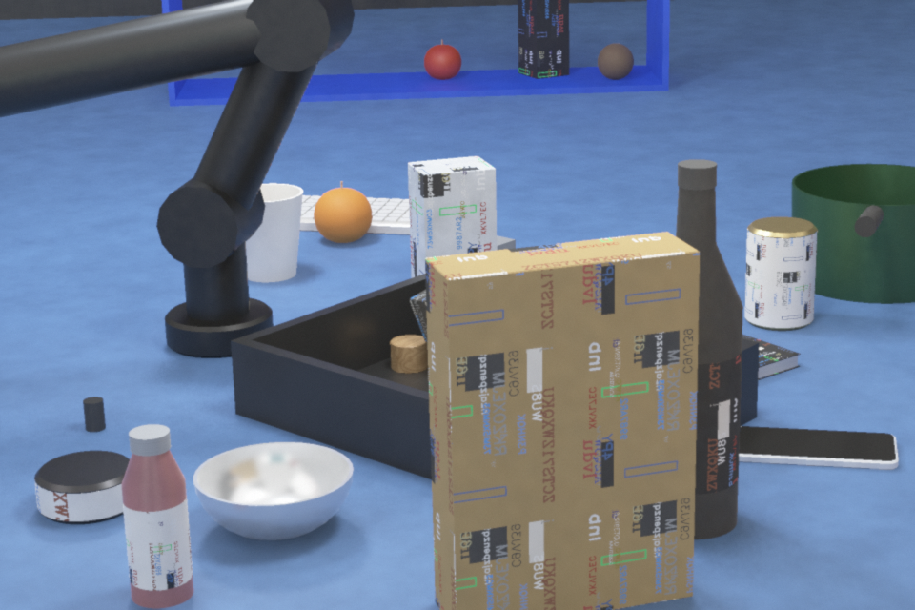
please estimate depth for the bowl @ (273, 485)
Use feet.
Answer:
~4.9ft
Which is closer to the camera if you compare the can @ (81, 487) and point (551, 486)?
Answer:
point (551, 486)
What distance separates the phone @ (818, 448) from the camera in feet?
Answer:
~5.1ft
What's the camera's distance to the cap @ (94, 414) in feet?
Answer:
~5.4ft
which is nearer, point (533, 527) or point (766, 219)
Answer:
point (533, 527)
Between point (759, 7) and point (773, 313), which is further from where the shot was taken?
Answer:
point (759, 7)
Find the depth of point (578, 411). Use feet.
Answer:
~4.1ft
